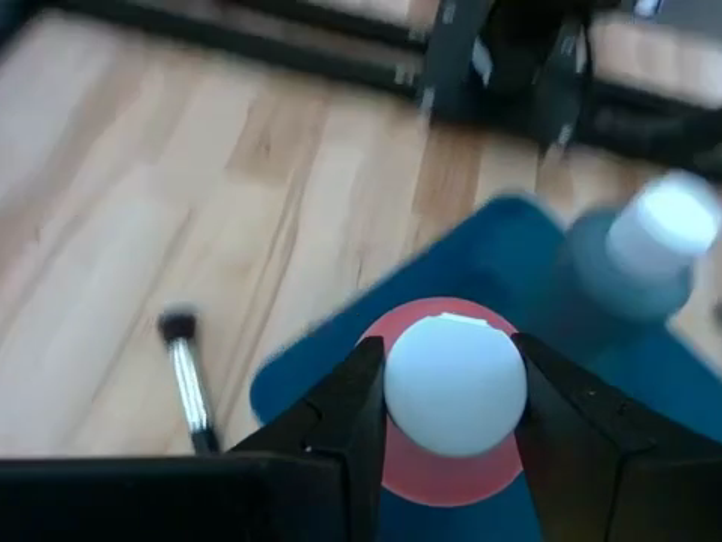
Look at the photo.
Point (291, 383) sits twenty-two centimetres from the camera.
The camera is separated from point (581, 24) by thirty-four centimetres.
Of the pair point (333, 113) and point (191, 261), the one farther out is point (333, 113).
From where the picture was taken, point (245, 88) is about thirty-nine centimetres away.
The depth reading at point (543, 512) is eight centimetres.
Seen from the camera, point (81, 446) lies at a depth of twenty-six centimetres.
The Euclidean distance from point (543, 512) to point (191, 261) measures twenty-seven centimetres.
